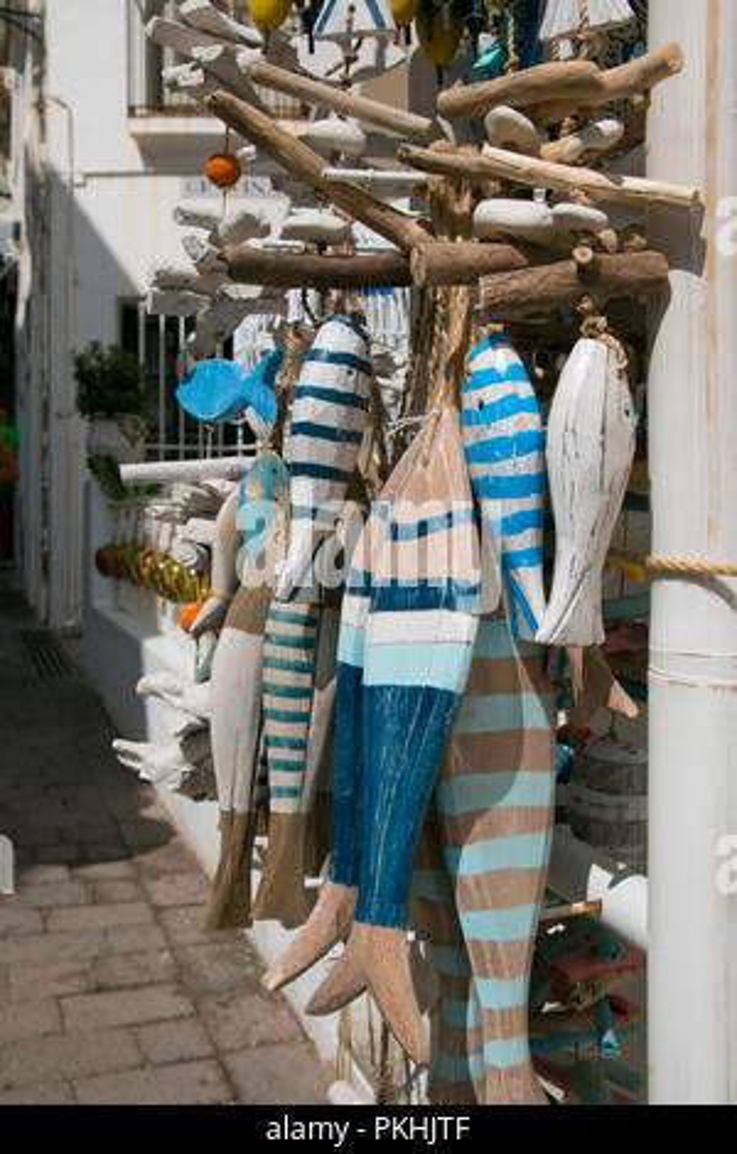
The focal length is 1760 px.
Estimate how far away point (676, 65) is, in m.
1.209
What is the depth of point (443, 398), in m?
1.311
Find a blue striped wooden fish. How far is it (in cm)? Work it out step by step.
Position in the image: (499, 850)
Edge pixels: (495, 1101), (499, 615)
Size in pixels = sqrt((499 - 495)**2 + (1101 - 615)**2) = 486 px
Real size ~ 35.5 cm
Depth = focal length * real size / size in pixels = 1760 * 35.5 / 486 = 128.6 cm
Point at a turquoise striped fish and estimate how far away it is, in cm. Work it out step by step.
Position in the image: (507, 480)
Edge pixels: (492, 337), (524, 637)
Size in pixels = sqrt((524 - 492)**2 + (637 - 337)**2) = 302 px
Real size ~ 21.6 cm
Depth = focal length * real size / size in pixels = 1760 * 21.6 / 302 = 125.9 cm
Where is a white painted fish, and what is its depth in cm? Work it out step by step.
Position in the image: (585, 487)
Edge pixels: (573, 644), (598, 342)
Size in pixels = sqrt((598 - 573)**2 + (644 - 342)**2) = 303 px
Real size ~ 21.0 cm
Depth = focal length * real size / size in pixels = 1760 * 21.0 / 303 = 122.0 cm
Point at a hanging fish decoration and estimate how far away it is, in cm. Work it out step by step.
Position in the image: (411, 713)
Edge pixels: (411, 1057), (445, 408)
Size in pixels = sqrt((445 - 411)**2 + (1057 - 408)**2) = 650 px
Real size ~ 46.4 cm
Depth = focal length * real size / size in pixels = 1760 * 46.4 / 650 = 125.6 cm
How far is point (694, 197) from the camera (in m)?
1.201
